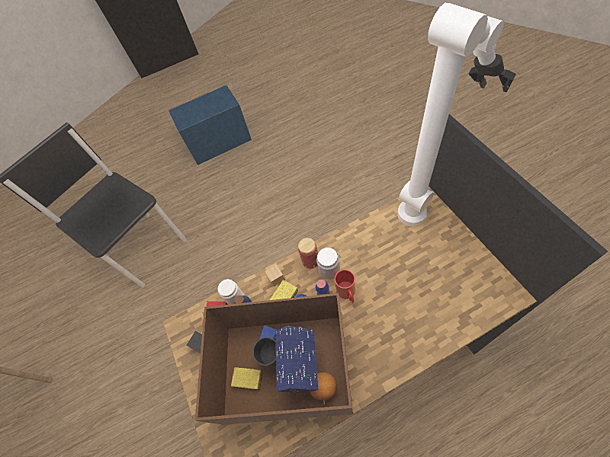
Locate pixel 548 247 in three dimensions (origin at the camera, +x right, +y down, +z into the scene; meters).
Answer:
(0.686, 0.055, 1.023)

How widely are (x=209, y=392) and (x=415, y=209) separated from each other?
34.99 inches

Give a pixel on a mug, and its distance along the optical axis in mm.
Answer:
[265, 351], 1114 mm

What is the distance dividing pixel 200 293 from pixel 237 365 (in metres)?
1.09

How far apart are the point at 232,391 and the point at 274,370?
0.14 meters

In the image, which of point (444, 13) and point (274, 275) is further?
point (274, 275)

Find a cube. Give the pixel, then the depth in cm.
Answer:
(274, 275), 129.3 cm

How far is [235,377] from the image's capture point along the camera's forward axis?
1.15 metres

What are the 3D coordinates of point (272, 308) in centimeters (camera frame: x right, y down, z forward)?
(-9.9, 24.3, 110.6)

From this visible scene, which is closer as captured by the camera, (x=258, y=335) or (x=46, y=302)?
(x=258, y=335)

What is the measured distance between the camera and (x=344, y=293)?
1.22 m

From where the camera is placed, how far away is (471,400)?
1.74 meters

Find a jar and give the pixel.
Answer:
(229, 291)

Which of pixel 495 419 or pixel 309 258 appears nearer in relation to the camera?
pixel 309 258

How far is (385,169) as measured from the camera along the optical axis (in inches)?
98.89

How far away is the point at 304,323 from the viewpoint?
4.060 ft

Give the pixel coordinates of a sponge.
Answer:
(246,378)

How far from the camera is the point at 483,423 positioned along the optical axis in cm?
168.8

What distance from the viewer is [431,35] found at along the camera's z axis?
2.588 ft

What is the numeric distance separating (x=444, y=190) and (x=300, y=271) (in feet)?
2.04

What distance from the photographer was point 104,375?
2.02 m
